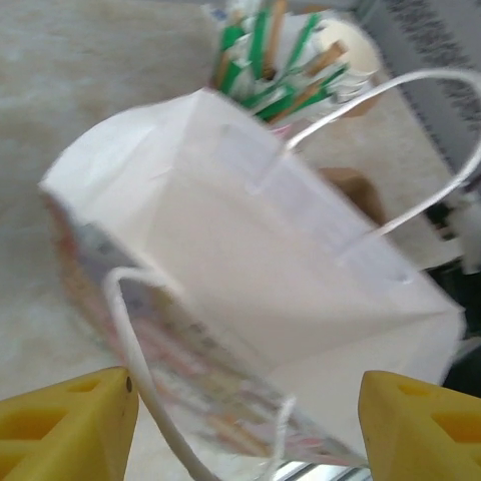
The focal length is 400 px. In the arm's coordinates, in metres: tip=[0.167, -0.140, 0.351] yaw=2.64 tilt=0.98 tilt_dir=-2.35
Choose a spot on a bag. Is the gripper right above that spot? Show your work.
Bag: at (263, 281)
Spot straight below the gripper: (109, 428)
Offset right in the picture: about 0.095 m
Offset up in the picture: about 0.114 m
Picture right, in the arm's axes = (cos(yaw), sin(yaw)) = (cos(2.64), sin(2.64)) = (-0.877, 0.481)
Picture up, in the arm's axes = (-sin(yaw), cos(yaw)) = (-0.481, -0.877)
Move = offset right * picture right + offset up * picture up = 0.095 * (-0.877, 0.481) + 0.114 * (-0.481, -0.877) = (-0.138, -0.054) m
Target = tip + move = (0.167, -0.140) + (-0.138, -0.054) = (0.029, -0.194) m
Length of the move = sqrt((-0.138)^2 + (-0.054)^2) = 0.148 m
Lined up (within 0.02 m)? 0.148 >= 0.02, so no
